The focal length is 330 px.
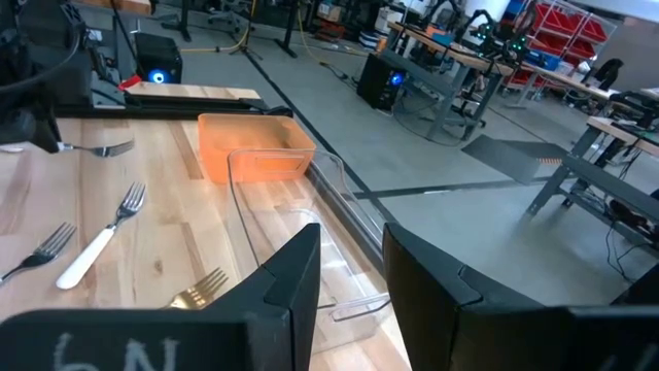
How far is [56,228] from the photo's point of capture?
388 mm

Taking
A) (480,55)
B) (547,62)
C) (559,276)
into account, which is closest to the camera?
(559,276)

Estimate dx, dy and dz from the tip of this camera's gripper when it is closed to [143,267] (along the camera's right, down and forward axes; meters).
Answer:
(-0.220, 0.078, 0.271)

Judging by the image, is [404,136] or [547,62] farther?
[547,62]

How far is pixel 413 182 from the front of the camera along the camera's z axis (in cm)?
248.1

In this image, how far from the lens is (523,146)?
3901 millimetres

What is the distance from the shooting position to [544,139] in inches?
173.11

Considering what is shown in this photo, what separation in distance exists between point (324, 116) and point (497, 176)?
5.443 ft

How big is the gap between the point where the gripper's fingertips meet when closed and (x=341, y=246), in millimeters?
402

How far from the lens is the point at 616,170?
2567 mm

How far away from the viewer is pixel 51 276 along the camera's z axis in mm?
341

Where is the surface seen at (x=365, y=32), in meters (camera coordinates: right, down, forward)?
(0.625, -2.494, 5.551)

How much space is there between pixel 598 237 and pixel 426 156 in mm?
1443

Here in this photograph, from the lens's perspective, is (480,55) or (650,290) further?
(480,55)

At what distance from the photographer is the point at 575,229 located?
2.58m

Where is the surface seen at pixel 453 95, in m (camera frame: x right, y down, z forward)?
(1.194, -0.828, 3.165)

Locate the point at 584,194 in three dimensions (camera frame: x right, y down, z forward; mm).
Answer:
(1989, 89, 2569)

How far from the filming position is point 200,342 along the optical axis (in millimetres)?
34

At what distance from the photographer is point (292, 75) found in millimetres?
3757

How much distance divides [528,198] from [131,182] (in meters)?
3.06

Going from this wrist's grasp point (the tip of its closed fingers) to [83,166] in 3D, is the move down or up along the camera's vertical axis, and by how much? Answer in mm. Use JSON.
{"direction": "up", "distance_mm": 42}

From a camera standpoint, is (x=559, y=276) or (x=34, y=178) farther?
(x=559, y=276)

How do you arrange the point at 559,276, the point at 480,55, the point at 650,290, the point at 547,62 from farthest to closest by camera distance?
the point at 547,62
the point at 480,55
the point at 559,276
the point at 650,290

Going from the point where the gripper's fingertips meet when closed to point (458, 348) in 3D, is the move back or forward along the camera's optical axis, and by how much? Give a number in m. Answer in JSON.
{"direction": "back", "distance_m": 0.047}

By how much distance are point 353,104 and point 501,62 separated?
1454 millimetres

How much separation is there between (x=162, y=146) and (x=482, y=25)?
11.357 ft

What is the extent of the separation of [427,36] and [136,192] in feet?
10.91
